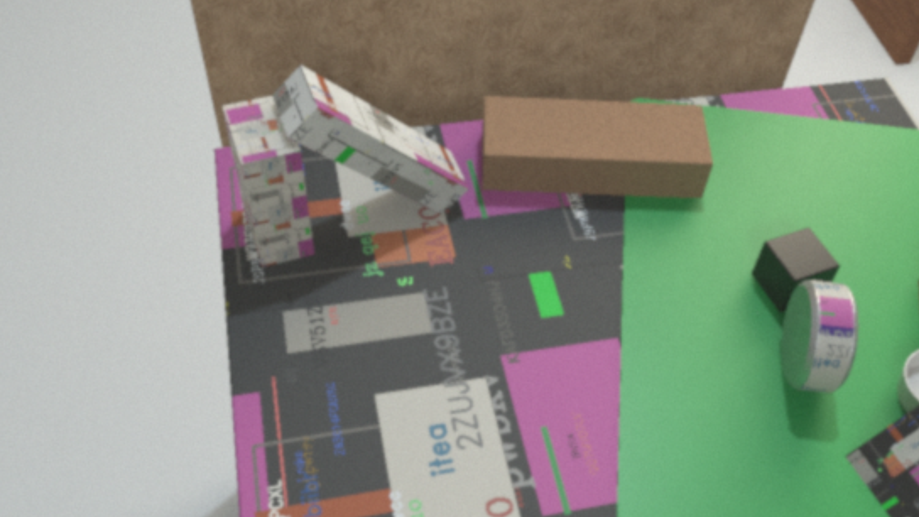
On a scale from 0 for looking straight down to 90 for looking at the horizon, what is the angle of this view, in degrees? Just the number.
39

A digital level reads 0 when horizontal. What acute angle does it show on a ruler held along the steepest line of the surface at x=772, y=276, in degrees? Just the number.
90

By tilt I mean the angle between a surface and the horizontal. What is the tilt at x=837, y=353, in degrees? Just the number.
53

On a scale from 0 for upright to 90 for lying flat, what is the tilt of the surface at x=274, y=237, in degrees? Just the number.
0

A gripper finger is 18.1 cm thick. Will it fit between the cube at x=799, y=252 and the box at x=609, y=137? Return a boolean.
false

